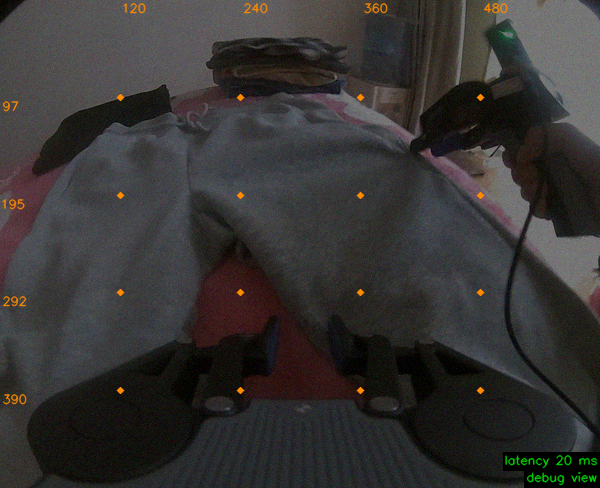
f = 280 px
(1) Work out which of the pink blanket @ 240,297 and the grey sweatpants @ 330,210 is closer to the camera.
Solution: The pink blanket.
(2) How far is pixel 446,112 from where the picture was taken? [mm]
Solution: 184 mm.
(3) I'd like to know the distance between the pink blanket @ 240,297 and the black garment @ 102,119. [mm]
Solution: 513 mm.
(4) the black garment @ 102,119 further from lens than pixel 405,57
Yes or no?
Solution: No.
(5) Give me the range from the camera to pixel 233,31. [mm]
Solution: 979 mm.
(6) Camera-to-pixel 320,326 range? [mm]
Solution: 161 mm.
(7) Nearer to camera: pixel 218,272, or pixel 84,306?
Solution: Pixel 84,306.
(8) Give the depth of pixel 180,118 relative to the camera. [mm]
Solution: 357 mm.
